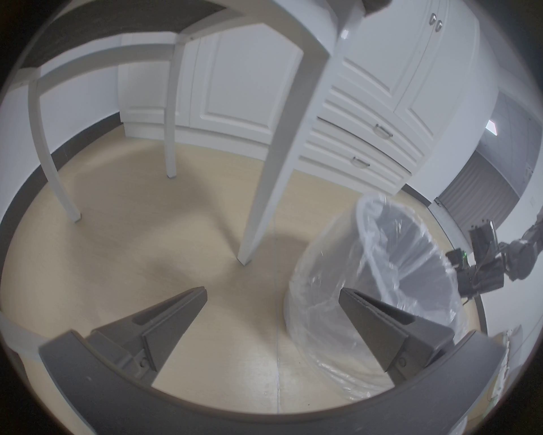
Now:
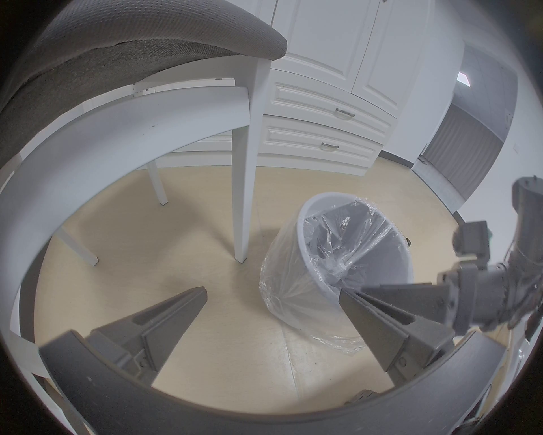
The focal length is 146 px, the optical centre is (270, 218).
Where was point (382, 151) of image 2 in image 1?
[405, 184]
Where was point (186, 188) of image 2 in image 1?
[201, 167]
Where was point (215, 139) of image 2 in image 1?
[245, 125]
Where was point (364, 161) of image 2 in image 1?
[390, 186]
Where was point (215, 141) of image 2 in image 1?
[245, 127]
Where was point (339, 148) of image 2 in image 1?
[370, 166]
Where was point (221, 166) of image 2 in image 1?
[245, 156]
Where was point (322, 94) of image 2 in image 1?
[366, 105]
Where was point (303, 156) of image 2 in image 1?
[331, 166]
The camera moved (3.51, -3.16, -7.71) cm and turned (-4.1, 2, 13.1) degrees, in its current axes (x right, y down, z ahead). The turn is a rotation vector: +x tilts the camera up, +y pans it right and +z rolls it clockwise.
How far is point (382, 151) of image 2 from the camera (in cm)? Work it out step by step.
Same point in image 1: (405, 184)
Lens distortion: too large to triangulate
Depth by eye ~ 134.8 cm
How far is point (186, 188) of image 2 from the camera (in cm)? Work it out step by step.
Same point in image 1: (201, 167)
Lens distortion: too large to triangulate
Depth by eye ~ 55.0 cm
